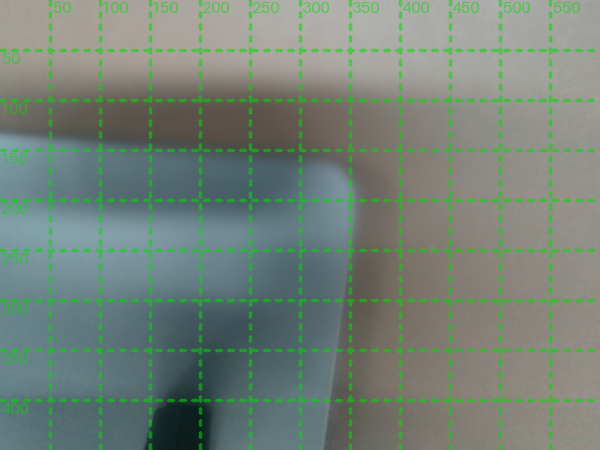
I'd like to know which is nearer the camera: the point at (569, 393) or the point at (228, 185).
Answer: The point at (228, 185)
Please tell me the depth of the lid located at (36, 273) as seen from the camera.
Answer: About 14.7 cm
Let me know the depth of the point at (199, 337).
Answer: About 15.2 cm
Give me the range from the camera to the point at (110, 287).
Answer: About 14.8 cm
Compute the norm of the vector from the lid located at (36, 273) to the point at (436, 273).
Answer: About 10.3 cm
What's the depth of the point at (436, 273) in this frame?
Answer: About 15.9 cm
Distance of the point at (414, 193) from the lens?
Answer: About 15.3 cm
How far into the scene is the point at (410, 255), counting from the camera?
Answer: About 15.7 cm
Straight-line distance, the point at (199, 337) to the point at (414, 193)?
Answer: About 6.5 cm
